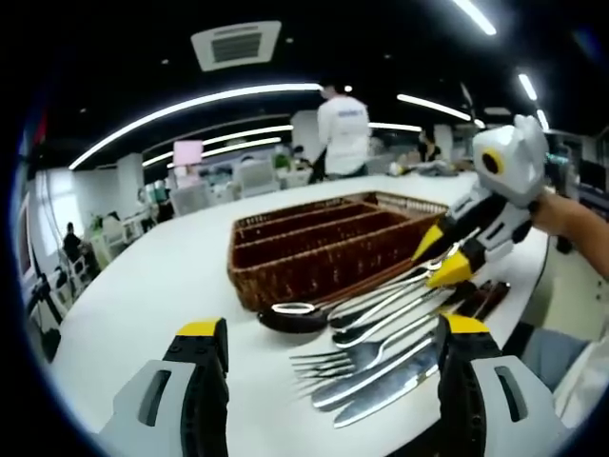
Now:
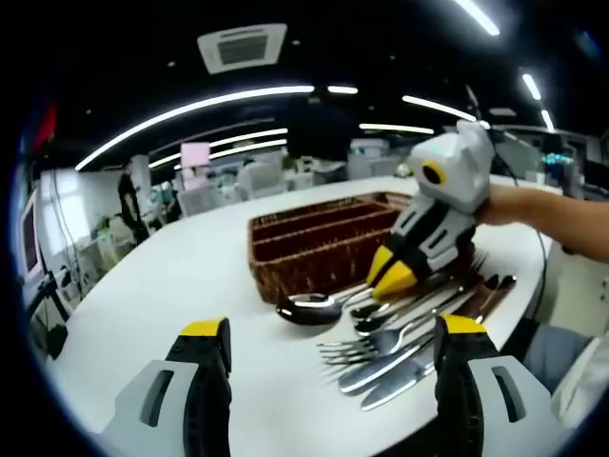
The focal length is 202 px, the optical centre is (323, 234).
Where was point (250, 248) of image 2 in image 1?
[231, 252]
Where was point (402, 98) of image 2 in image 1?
[397, 97]
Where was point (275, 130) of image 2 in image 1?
[267, 129]
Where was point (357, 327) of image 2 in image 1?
[334, 339]
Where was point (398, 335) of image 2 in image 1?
[378, 348]
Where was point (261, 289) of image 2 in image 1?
[240, 297]
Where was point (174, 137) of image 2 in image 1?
[168, 135]
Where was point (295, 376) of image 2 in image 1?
[270, 388]
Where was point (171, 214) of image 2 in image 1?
[163, 214]
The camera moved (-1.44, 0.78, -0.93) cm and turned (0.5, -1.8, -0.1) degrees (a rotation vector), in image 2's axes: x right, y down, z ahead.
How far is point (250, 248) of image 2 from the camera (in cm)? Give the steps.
Same point in image 1: (231, 252)
Lens distortion: too large to triangulate
Depth ≈ 24.4 cm
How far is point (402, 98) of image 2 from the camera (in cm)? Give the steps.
Same point in image 1: (397, 97)
Lens distortion: too large to triangulate
Depth ≈ 307.4 cm
